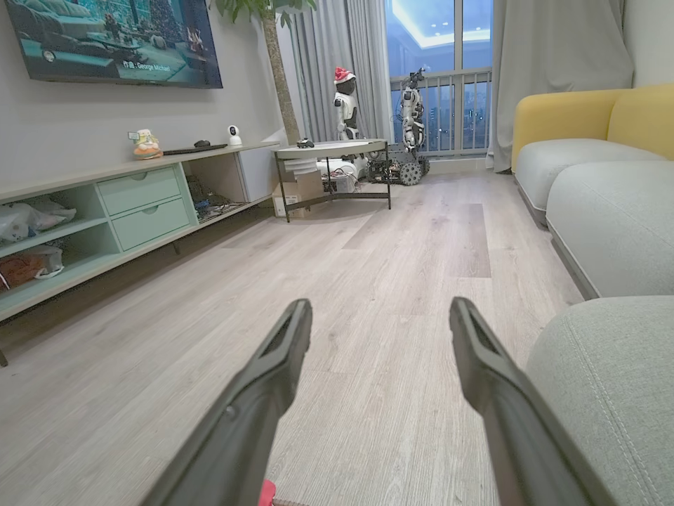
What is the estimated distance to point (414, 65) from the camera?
350.4cm

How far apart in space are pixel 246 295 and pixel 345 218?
1054 mm

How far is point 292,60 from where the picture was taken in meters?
3.209

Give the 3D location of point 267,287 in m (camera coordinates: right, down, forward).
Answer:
(-0.279, 0.146, 1.471)

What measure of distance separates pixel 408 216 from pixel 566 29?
2207 millimetres

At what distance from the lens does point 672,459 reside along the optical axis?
22.7cm

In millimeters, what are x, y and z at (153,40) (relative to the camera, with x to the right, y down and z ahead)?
(-964, -1122, 1932)

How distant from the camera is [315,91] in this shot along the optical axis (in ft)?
11.429

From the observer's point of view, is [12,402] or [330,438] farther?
[12,402]

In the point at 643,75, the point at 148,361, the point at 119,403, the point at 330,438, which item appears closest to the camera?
the point at 330,438

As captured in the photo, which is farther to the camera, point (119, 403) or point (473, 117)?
point (473, 117)

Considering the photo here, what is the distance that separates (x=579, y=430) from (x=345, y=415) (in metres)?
0.551

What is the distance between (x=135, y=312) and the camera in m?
1.438

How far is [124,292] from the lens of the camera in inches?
65.22

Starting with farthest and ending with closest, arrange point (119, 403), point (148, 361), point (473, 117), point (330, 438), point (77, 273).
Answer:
point (473, 117), point (77, 273), point (148, 361), point (119, 403), point (330, 438)

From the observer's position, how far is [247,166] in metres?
2.229

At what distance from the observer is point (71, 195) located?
1.524 m

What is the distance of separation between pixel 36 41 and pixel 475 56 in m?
3.339

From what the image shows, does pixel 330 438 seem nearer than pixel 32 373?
Yes

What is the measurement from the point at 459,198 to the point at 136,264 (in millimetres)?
2043

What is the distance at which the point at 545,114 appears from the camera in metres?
2.319

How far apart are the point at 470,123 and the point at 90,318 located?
11.447ft

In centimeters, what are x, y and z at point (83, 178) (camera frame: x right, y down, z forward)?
(-95.5, -28.3, 142.1)
